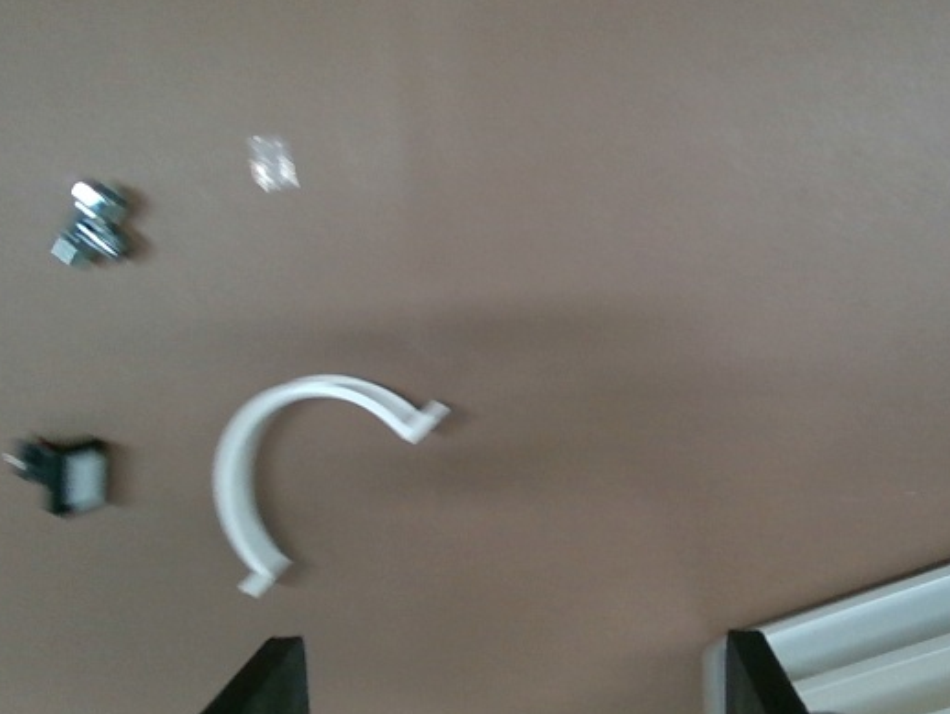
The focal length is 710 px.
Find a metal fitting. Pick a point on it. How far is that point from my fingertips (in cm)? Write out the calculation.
Where the fingertips would meet: pixel (520, 647), depth ≈ 16.4 cm
Metal fitting: pixel (92, 237), depth ≈ 46.7 cm
Ahead = object depth − fingertip depth = 46.7 − 16.4 = 30.3 cm
Right of the fingertips ≈ -30.3 cm
Down from the fingertips ≈ -15.6 cm
Total distance = √(ahead² + right² + down²) = √(30.3² + (-30.3)² + (-15.6)²) = 45.6 cm
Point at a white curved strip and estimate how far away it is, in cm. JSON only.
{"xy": [235, 454], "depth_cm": 48.4}
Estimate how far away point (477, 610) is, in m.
0.501
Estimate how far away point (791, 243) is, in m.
0.422
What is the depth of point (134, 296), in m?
0.486
